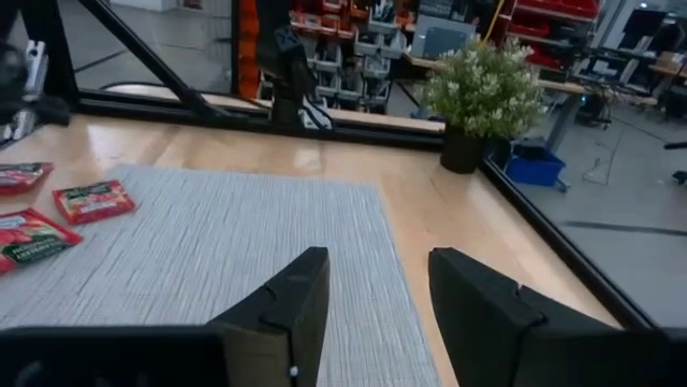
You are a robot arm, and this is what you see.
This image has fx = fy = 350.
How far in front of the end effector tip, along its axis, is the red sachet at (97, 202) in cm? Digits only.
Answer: 24.6
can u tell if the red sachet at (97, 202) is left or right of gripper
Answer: left
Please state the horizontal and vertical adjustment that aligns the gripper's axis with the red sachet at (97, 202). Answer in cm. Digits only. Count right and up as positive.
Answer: (-27.7, -8.2)
